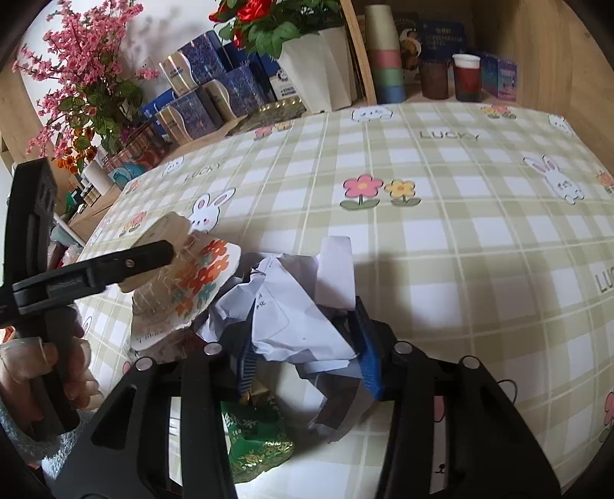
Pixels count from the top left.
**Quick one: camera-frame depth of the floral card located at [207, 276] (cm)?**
15.6 cm

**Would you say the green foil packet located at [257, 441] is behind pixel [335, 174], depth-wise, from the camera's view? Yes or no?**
no

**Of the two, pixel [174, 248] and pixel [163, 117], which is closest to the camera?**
pixel [174, 248]

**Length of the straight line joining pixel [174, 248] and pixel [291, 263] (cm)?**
11.0 cm

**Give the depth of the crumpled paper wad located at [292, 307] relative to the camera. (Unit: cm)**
9.5 cm

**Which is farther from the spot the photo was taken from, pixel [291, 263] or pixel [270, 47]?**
pixel [270, 47]

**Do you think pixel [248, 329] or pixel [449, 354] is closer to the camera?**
pixel [248, 329]

